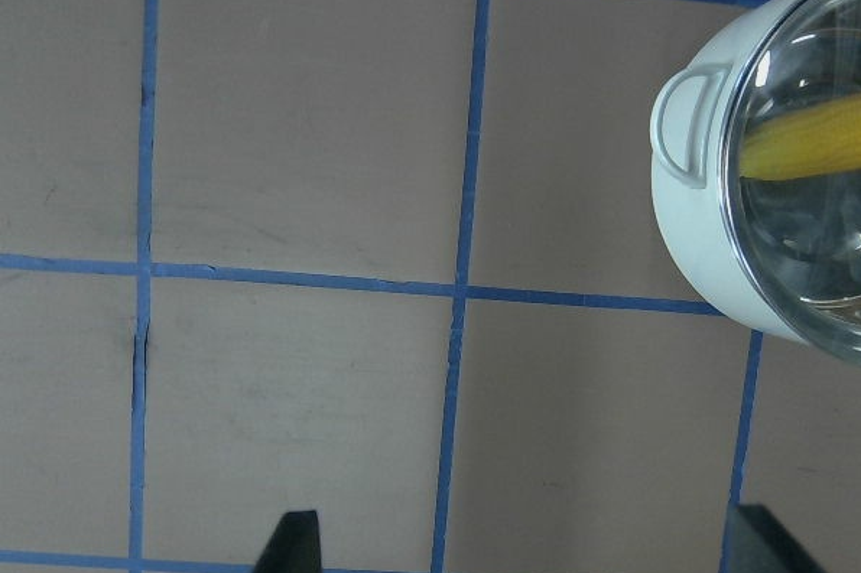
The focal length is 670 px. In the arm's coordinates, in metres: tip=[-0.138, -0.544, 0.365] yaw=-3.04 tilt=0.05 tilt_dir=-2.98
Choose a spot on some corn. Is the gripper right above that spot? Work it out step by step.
Corn: pixel (848, 133)
Where the gripper would land: (461, 309)
Error right in the image ≈ 0.248 m
Error up in the image ≈ 0.124 m
Image right, in the arm's axes = (cos(yaw), sin(yaw)) = (cos(-3.04), sin(-3.04)) = (-0.995, -0.101)
Image up, in the arm's axes = (-sin(yaw), cos(yaw)) = (0.101, -0.995)
Move = error right × image right + error up × image up = 0.248 × (-0.995, -0.101) + 0.124 × (0.101, -0.995) = (-0.234, -0.148) m
Target = tip + move = (-0.138, -0.544) + (-0.234, -0.148) = (-0.372, -0.692) m
Distance to move = √((-0.234)² + (-0.148)²) = 0.277 m
Lined up (within 0.02 m)? 0.277 ≥ 0.02, so no
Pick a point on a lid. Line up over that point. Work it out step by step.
Lid: pixel (824, 205)
Where the gripper would land: (461, 309)
Error right in the image ≈ 0.262 m
Error up in the image ≈ 0.078 m
Image right, in the arm's axes = (cos(yaw), sin(yaw)) = (cos(-3.04), sin(-3.04)) = (-0.995, -0.101)
Image up, in the arm's axes = (-sin(yaw), cos(yaw)) = (0.101, -0.995)
Move = error right × image right + error up × image up = 0.262 × (-0.995, -0.101) + 0.078 × (0.101, -0.995) = (-0.253, -0.104) m
Target = tip + move = (-0.138, -0.544) + (-0.253, -0.104) = (-0.391, -0.648) m
Distance to move = √((-0.253)² + (-0.104)²) = 0.274 m
Already lined up (within 0.02 m)? 0.274 ≥ 0.02, so no
